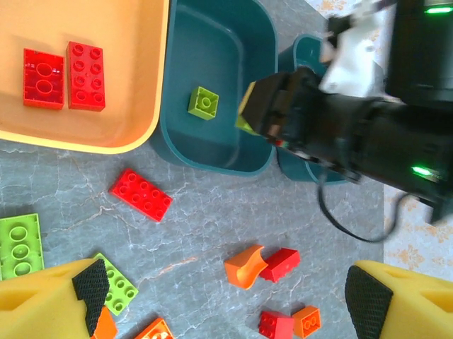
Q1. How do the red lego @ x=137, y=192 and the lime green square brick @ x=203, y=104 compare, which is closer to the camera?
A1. The closer one is the red lego.

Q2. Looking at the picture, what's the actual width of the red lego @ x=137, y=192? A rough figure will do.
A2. Around 3 cm across.

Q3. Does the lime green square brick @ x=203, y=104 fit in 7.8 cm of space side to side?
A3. Yes.

